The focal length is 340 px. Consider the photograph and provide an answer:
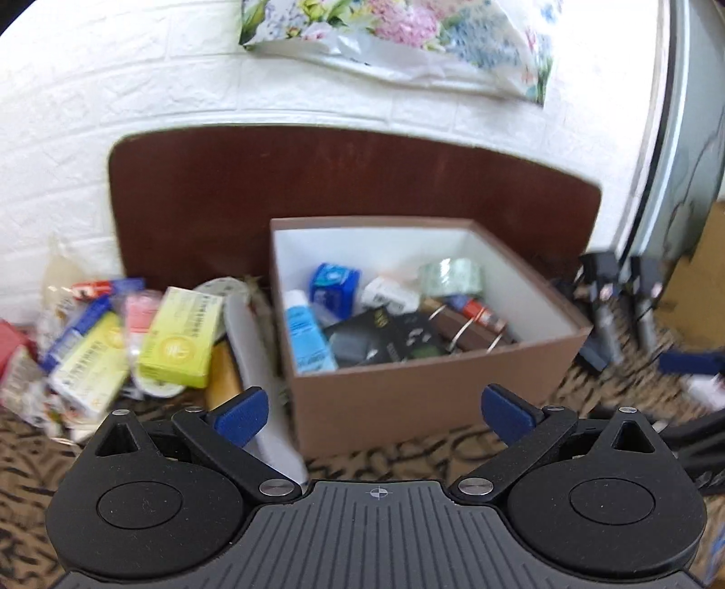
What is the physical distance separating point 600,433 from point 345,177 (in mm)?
415

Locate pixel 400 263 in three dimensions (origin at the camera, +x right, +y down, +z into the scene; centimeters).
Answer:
(3.7, -6.6, 50.8)

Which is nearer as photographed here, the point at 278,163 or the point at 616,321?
the point at 278,163

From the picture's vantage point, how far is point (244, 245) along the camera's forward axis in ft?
1.387

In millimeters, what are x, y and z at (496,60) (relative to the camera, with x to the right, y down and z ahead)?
(168, -343, 357)

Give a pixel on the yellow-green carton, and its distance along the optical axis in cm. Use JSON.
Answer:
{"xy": [181, 338], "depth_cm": 28.2}

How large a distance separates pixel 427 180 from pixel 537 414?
0.426 meters

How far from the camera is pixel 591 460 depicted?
60 millimetres

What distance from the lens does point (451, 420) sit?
0.312 meters

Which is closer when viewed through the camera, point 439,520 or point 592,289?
point 439,520

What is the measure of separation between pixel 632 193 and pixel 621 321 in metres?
0.406

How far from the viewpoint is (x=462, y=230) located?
50.7 centimetres

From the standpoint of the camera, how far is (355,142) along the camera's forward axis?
399 mm

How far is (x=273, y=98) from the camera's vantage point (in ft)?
1.149

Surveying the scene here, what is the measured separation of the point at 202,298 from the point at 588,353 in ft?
1.682

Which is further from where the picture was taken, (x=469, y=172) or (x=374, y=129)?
(x=469, y=172)

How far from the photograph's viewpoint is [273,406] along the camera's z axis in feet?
0.967

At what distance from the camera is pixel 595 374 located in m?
0.409
